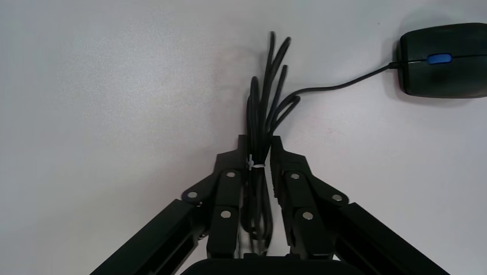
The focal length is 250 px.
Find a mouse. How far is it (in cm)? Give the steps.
Pixel: (445, 59)
Opposite edges: (441, 26), (441, 97)
Span in pixels = 97 - 26 = 71 px
True span ≈ 5.3 cm
Distance from the camera = focal length · true span / span in pixels = 250 · 5.3 / 71 = 18.7 cm
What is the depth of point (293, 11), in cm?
18.0
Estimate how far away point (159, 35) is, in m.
0.170
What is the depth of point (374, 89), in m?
0.192
